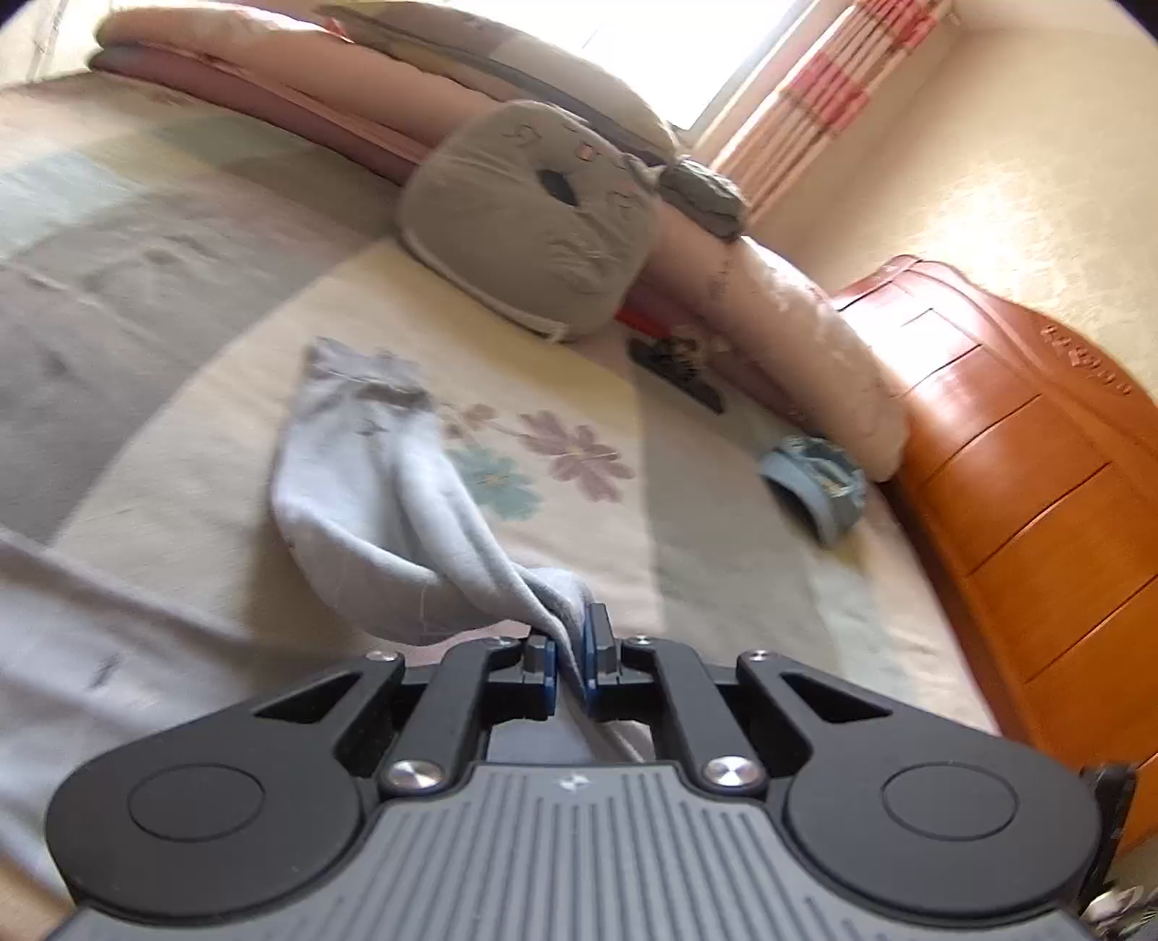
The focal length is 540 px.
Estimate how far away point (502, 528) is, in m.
0.345
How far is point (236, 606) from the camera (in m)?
0.200
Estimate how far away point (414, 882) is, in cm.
4.3
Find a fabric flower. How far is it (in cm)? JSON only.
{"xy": [492, 478], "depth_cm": 37.3}
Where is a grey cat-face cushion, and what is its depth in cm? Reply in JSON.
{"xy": [528, 211], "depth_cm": 57.3}
